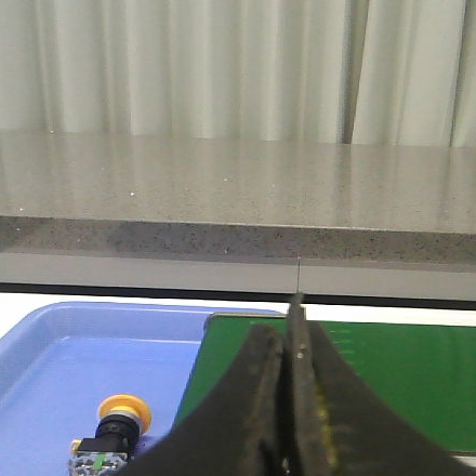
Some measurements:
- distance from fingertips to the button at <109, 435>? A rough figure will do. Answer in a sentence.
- Right now, the button at <109, 435> is 11 in from the gripper tips.
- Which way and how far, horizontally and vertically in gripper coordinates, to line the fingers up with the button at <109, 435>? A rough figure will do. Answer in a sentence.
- To line the gripper up with the button at <109, 435> in its own frame, it should move 4 in left and 7 in down.
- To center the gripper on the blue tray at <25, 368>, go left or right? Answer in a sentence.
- The lateral correction needed for the blue tray at <25, 368> is to the left.
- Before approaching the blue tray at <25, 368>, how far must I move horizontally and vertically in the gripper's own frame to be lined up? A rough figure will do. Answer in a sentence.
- The alignment correction needed for the blue tray at <25, 368> in gripper coordinates is 8 in left and 7 in down.
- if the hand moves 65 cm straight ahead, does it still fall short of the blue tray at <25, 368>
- no
